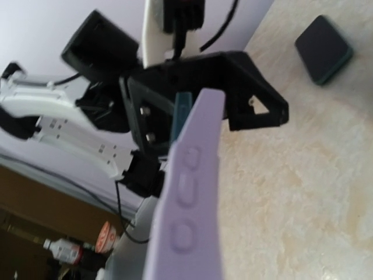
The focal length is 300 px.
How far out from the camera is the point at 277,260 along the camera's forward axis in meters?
0.324

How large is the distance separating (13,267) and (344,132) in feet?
18.490

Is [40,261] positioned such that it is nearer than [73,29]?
No

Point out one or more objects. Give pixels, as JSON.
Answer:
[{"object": "teal phone", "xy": [182, 110]}]

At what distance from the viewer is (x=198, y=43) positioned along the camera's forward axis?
0.818 ft

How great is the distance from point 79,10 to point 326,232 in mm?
692

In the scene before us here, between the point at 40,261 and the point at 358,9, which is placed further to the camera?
the point at 40,261

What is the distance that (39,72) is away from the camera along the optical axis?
727mm

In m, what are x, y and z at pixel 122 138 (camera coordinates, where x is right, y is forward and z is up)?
(-0.176, 0.849, 0.006)

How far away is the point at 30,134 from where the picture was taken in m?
0.491

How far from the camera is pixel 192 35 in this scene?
23.5 cm

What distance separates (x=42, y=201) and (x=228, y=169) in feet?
4.744

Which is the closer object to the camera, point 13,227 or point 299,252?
point 299,252

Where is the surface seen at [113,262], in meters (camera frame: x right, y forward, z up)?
(-0.227, 0.914, -0.397)

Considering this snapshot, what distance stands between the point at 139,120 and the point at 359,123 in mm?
244

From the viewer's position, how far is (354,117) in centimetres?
31.2

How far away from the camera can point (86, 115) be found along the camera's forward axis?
359 millimetres

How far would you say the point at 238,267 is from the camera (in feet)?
1.252
